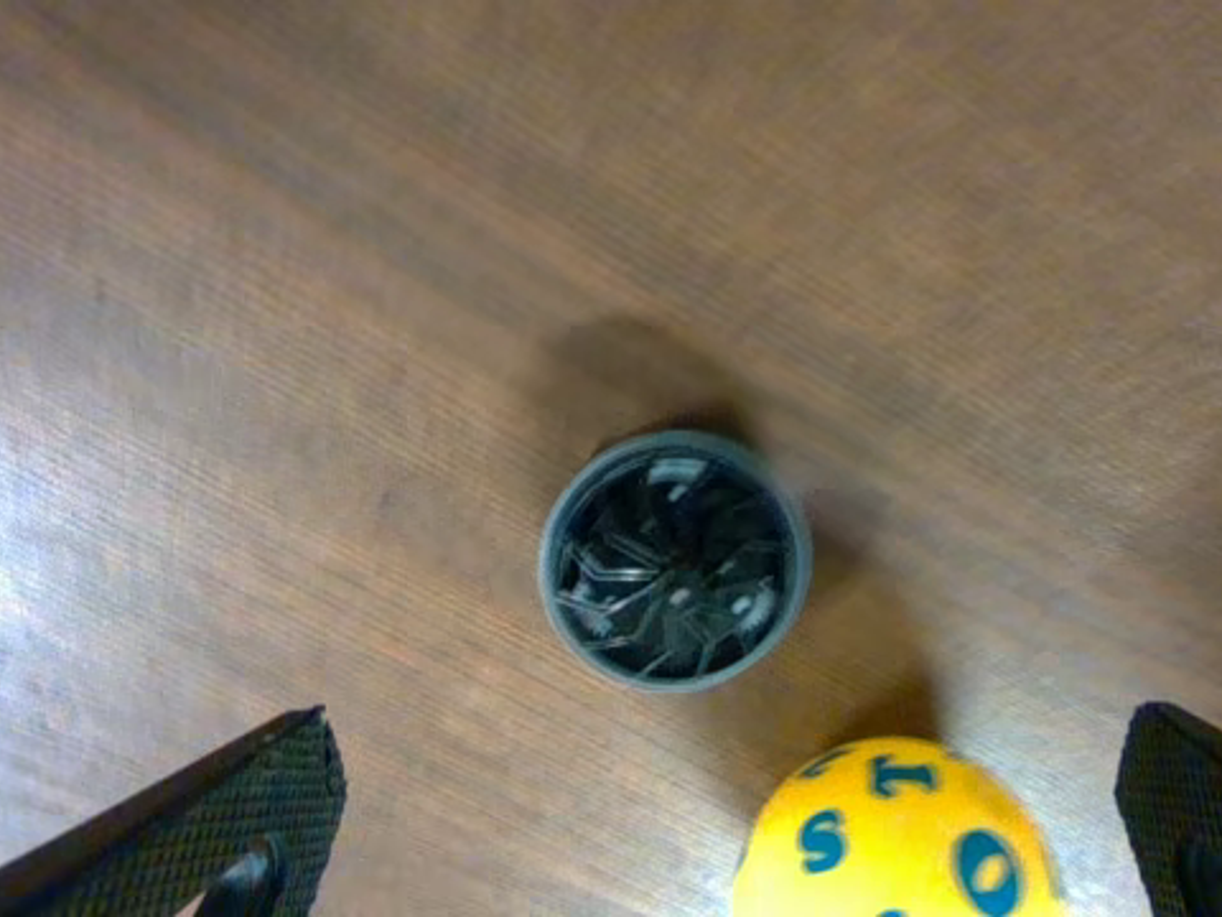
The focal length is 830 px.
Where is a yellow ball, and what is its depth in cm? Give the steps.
Location: (894, 836)
Edge pixels: (757, 827), (1032, 827)
Apparent span = 1032 − 757 = 275 px
Physical span ≈ 5.3 cm
Depth = focal length × physical span ÷ apparent span = 830 × 5.3 ÷ 275 = 16.0 cm
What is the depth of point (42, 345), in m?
0.167
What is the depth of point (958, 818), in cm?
15.2
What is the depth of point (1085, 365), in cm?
18.7
